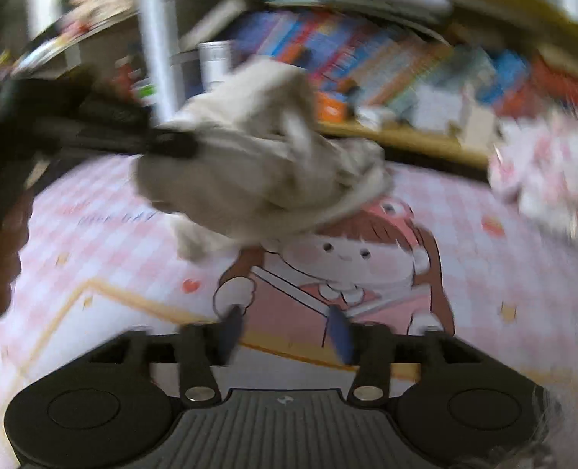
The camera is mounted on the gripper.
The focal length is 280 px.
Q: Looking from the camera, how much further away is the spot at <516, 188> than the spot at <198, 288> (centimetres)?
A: 6.3 cm
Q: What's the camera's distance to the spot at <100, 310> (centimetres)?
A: 22.0 cm
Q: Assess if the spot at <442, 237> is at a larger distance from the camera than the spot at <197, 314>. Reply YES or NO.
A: YES
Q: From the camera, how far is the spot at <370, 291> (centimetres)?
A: 24.0 cm
